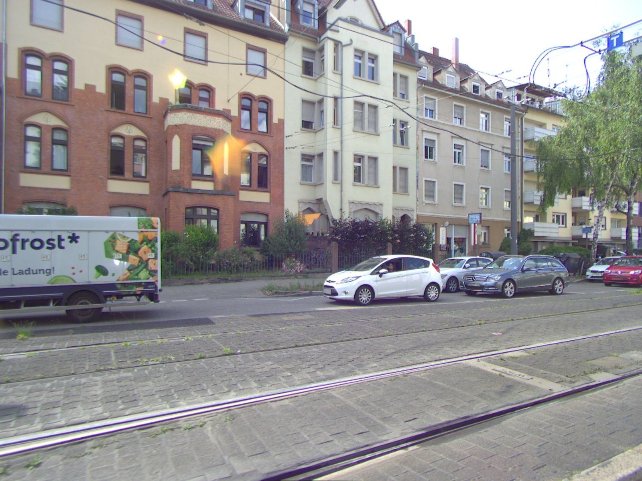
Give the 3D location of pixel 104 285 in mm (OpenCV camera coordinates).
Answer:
(-4776, 962, 8622)

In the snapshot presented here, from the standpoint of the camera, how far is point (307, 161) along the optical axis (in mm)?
26697

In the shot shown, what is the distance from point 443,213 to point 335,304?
77.4 feet

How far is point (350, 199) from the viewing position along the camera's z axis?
26.0 meters

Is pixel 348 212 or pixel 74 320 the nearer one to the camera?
pixel 74 320

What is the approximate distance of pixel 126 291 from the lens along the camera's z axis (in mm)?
8784

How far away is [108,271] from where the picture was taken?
863 centimetres

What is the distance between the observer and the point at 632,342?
20.8ft

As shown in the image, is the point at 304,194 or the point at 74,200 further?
the point at 304,194

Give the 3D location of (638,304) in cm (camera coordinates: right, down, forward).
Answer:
(820, 160, 1033)

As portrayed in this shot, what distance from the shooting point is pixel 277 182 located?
2516 centimetres

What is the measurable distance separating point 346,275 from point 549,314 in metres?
5.14

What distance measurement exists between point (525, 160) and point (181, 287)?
34132mm

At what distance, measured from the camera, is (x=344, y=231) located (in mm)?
20641

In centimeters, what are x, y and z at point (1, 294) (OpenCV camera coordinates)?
(-640, 103, 780)

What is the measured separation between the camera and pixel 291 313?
8.95m

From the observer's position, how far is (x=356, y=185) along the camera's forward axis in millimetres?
26223

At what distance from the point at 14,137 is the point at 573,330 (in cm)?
2300

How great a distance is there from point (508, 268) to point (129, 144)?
1925 cm

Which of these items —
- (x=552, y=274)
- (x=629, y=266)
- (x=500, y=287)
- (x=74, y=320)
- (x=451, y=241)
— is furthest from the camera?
(x=451, y=241)

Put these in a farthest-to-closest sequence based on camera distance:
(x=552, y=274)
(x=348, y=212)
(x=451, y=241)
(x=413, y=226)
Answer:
1. (x=451, y=241)
2. (x=348, y=212)
3. (x=413, y=226)
4. (x=552, y=274)

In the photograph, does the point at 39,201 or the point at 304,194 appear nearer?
the point at 39,201

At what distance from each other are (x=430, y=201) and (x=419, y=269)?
20.4 metres
